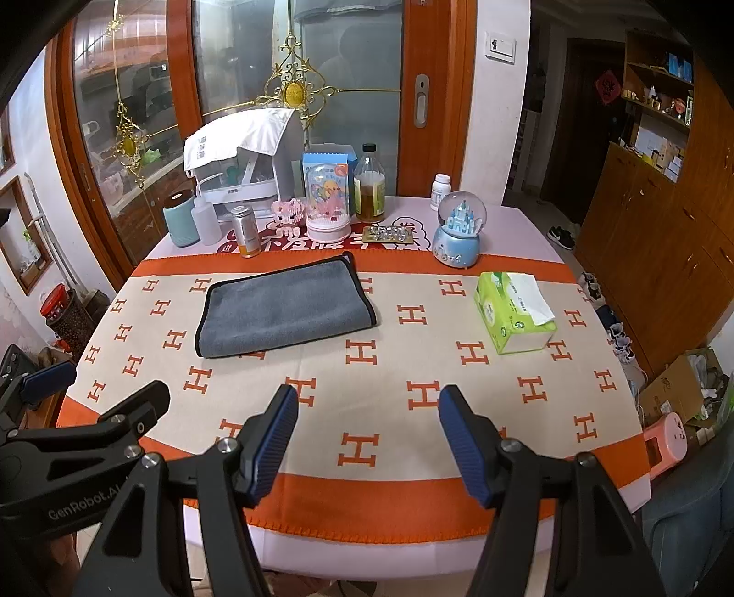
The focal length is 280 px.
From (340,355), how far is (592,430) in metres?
0.430

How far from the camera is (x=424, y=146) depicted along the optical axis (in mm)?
702

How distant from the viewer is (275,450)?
0.300 feet

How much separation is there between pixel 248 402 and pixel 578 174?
342.7 centimetres

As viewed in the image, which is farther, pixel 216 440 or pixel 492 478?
pixel 216 440

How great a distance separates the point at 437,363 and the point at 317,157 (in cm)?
54.1

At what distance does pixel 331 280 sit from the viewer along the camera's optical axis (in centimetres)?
51.2

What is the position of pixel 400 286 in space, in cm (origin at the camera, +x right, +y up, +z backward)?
(6.1, 5.5, -52.4)

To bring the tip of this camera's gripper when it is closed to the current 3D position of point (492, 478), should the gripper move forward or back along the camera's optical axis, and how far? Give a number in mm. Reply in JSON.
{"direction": "back", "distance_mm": 57}

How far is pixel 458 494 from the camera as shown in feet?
0.917

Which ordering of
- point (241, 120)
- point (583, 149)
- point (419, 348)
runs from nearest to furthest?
1. point (419, 348)
2. point (241, 120)
3. point (583, 149)

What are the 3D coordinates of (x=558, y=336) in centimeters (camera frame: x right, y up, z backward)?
(35.6, -4.0, -43.7)

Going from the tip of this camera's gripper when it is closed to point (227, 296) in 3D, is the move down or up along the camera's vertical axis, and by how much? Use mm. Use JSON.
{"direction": "up", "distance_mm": 72}

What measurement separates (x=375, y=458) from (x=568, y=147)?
3562 mm

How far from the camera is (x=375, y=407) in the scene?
36.4 cm

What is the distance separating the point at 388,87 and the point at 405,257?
0.508m

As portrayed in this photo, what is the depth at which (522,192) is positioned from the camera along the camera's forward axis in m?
2.887

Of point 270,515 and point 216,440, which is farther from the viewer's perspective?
point 216,440

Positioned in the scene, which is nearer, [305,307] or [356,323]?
[356,323]

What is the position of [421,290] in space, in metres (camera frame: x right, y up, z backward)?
(0.099, 0.047, -0.517)

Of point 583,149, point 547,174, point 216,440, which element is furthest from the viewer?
point 547,174

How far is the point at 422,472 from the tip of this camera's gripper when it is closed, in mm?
241

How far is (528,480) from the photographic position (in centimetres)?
6.4

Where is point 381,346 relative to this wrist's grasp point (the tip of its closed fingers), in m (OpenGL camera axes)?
(0.019, -0.010, -0.303)

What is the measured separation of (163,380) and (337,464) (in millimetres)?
324

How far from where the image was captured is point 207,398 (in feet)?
1.186

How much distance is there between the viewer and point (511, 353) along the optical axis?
417 mm
